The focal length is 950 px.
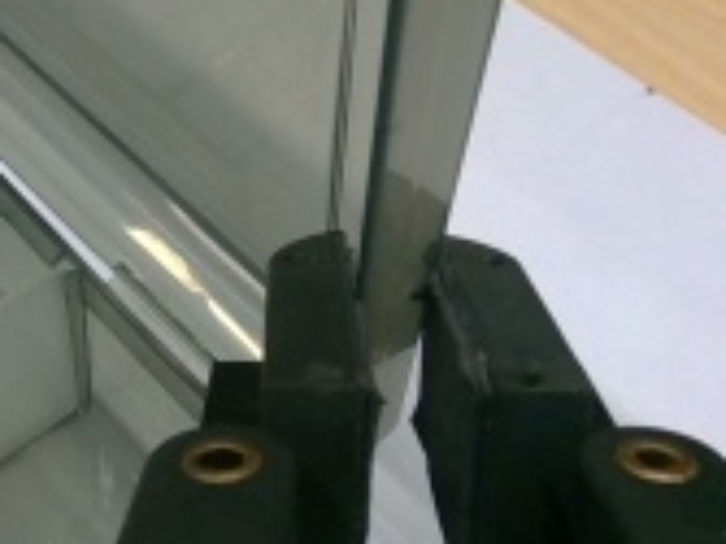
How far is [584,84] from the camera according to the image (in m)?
0.257

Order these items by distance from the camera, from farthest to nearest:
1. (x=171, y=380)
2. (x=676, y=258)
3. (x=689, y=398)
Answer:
(x=676, y=258)
(x=689, y=398)
(x=171, y=380)

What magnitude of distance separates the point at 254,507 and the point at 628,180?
190 mm

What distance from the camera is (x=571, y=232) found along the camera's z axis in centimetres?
22.1

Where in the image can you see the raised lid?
(410, 63)

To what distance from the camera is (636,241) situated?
22.2cm

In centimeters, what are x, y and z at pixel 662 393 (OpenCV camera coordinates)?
(6.0, 2.5, 19.6)

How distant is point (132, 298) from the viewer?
13.3 cm

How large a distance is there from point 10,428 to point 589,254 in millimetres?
130

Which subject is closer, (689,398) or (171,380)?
(171,380)

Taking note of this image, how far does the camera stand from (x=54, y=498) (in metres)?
0.158

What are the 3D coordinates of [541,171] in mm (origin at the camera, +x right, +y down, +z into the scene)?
(43, -24, 233)

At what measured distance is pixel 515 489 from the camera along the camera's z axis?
0.076 metres

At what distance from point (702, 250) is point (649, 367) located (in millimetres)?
40

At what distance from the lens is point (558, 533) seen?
74mm

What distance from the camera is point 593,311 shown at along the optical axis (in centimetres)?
20.7

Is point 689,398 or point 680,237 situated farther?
point 680,237
